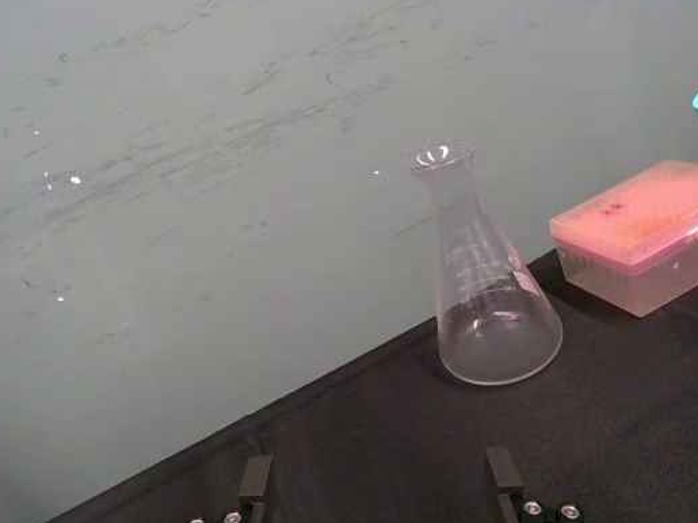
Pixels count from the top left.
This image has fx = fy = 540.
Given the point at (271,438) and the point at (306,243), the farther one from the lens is the point at (306,243).
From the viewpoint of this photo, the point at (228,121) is 56.1 cm away.
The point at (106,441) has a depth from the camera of 62.6 cm.
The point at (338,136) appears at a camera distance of 59.5 cm.
